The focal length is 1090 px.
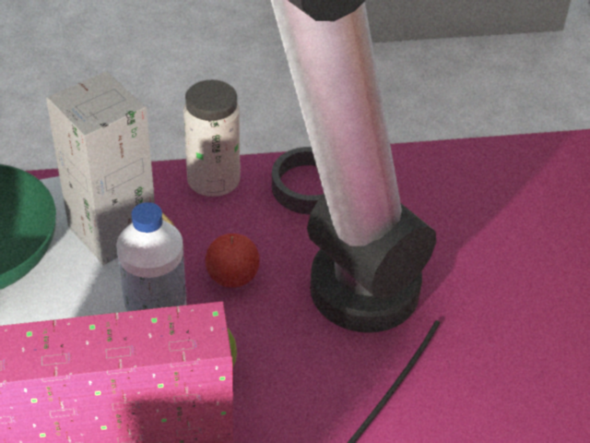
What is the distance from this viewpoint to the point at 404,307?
3.792 feet

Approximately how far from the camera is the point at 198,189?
1.29 meters

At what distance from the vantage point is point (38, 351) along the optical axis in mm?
926

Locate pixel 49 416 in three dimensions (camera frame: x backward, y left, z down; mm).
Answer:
(-947, 213, 169)

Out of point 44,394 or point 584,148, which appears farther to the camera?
point 584,148

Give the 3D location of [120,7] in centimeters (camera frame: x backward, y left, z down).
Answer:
(-286.0, 45.8, -55.9)

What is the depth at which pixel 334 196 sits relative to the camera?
1.04 m

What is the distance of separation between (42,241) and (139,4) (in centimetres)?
176.8

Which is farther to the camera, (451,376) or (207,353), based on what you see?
(451,376)

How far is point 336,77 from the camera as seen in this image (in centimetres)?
88.2

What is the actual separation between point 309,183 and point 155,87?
4.570 ft

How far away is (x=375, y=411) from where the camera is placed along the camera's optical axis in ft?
3.59

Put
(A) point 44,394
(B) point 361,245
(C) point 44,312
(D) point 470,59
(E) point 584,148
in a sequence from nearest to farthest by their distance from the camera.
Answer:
(A) point 44,394 → (B) point 361,245 → (C) point 44,312 → (E) point 584,148 → (D) point 470,59

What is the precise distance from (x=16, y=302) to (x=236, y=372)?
25.7 cm

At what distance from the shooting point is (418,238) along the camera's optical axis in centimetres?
110.5

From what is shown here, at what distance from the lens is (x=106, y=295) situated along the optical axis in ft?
3.91

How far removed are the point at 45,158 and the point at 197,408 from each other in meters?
1.59
